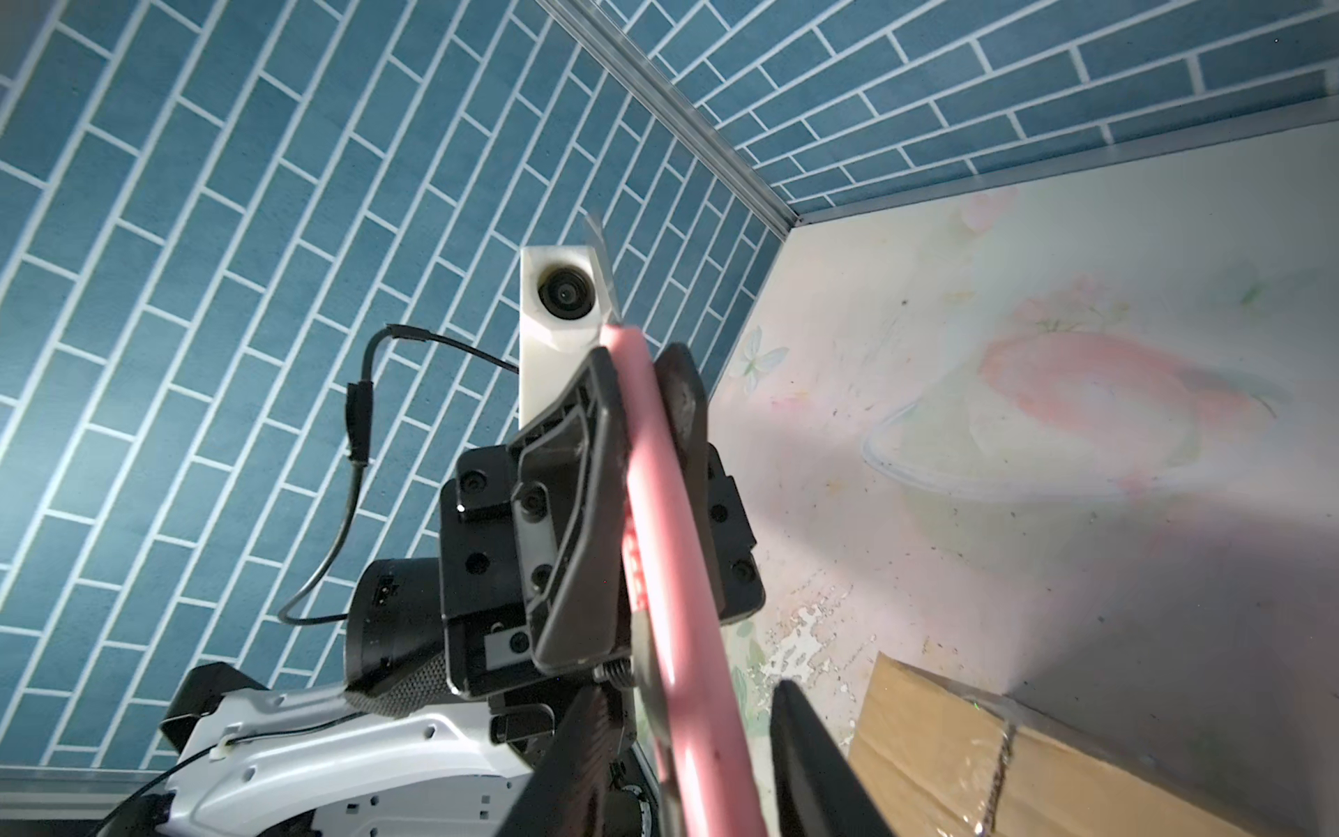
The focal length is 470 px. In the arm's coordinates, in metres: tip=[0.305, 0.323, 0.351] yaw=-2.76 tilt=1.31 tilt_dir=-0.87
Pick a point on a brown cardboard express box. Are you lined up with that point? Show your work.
Brown cardboard express box: pixel (964, 765)
Going straight down, the gripper lands at: (1012, 778)
Offset right in the image ~ -0.016 m
Offset up in the image ~ 0.005 m
Image right, in the arm's axes = (cos(yaw), sin(yaw)) = (cos(-2.76), sin(-2.76)) = (-0.928, -0.372)
Image up, in the arm's axes = (-sin(yaw), cos(yaw)) = (0.372, -0.928)
Move = offset right * image right + offset up * image up = -0.016 * (-0.928, -0.372) + 0.005 * (0.372, -0.928) = (0.017, 0.001) m
New position = tip + move = (0.305, 0.323) + (0.017, 0.001) = (0.322, 0.324) m
Distance to move = sqrt(0.017**2 + 0.001**2) = 0.017 m
Lined up (within 0.02 m)? 0.017 < 0.02, so yes
